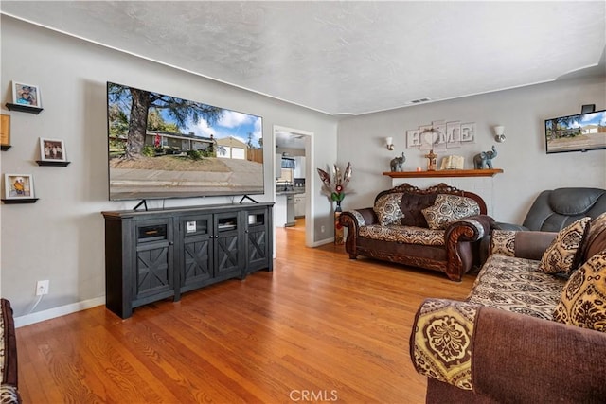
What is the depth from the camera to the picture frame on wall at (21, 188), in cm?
225.8
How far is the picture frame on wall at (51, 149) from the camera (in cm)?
240.7
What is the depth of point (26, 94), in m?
2.273
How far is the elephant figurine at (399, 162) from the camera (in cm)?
484.8
